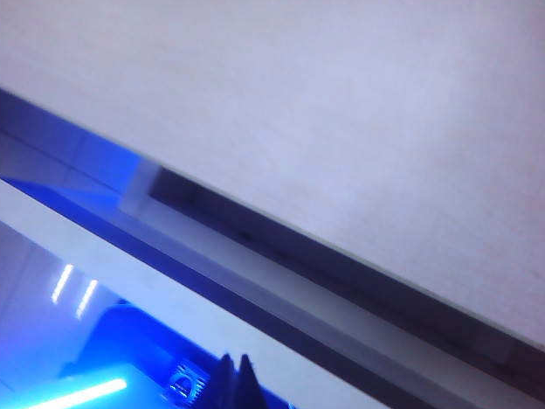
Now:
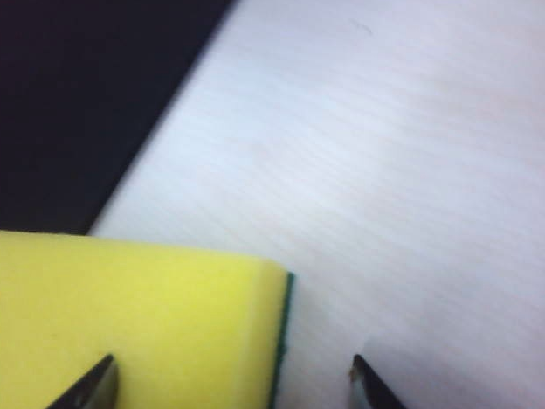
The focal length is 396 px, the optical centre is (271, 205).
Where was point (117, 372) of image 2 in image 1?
out of view
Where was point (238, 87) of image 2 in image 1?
out of view
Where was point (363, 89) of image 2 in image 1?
out of view
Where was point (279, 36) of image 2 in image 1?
out of view
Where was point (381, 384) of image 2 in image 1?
on the gripper
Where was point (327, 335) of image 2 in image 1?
out of view
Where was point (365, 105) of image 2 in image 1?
out of view
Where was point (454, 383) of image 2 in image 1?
out of view
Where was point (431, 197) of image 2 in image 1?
out of view
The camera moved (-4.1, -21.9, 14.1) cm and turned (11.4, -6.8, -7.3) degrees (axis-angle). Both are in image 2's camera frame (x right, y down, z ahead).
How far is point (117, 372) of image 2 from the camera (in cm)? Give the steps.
Match in image 1: out of view, so can't triangulate
Depth ≈ 8.6 cm
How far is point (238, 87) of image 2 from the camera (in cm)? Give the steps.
Match in image 1: out of view, so can't triangulate
Depth ≈ 14.7 cm
